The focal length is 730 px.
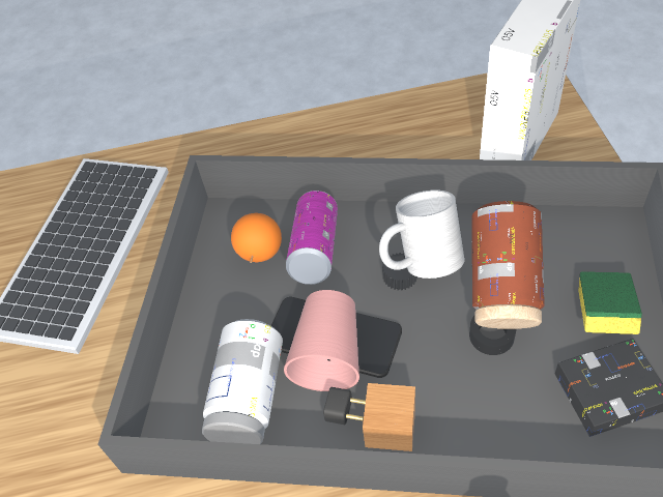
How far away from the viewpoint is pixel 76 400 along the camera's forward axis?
0.84m

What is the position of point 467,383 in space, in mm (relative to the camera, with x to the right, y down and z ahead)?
(151, 150, 805)

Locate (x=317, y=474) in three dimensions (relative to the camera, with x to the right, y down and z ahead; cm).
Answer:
(-1.4, 22.5, 72.8)

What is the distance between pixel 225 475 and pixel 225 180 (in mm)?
398

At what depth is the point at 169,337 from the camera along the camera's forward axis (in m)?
0.88

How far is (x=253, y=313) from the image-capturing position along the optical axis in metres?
0.89

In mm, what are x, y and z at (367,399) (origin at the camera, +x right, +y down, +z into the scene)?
(37, 155, 751)

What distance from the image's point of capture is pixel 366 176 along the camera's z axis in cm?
94.7

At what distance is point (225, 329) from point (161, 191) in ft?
1.01

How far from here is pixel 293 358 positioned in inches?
30.05

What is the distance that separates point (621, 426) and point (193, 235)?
0.56 meters

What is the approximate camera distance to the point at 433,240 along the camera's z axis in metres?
0.82

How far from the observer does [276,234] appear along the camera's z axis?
0.90 m

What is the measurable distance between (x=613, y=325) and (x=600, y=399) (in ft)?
0.27

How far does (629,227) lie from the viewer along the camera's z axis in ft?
3.01

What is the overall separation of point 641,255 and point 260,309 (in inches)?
18.62

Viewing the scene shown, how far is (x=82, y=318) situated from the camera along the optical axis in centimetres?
89.4
